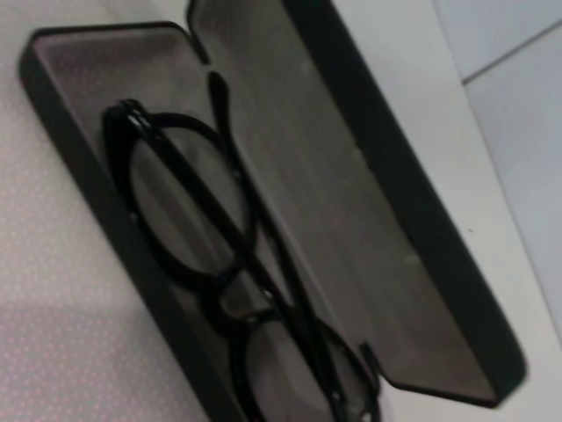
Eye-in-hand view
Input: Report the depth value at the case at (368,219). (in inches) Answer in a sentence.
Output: I'd estimate 6.2 in.
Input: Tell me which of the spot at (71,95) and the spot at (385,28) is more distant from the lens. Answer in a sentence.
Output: It would be the spot at (385,28).
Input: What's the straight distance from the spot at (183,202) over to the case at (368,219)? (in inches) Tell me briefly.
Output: About 2.5 in apart.
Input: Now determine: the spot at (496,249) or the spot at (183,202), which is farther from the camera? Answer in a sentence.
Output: That would be the spot at (496,249).
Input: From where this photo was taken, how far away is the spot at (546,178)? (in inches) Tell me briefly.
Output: About 15.0 in from the camera.
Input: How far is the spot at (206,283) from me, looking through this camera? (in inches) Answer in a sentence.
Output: It's roughly 6.6 in from the lens.
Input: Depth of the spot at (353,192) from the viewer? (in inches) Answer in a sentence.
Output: I'd say 6.3 in.
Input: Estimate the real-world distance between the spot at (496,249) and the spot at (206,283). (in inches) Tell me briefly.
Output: Estimated: 10.7 in.
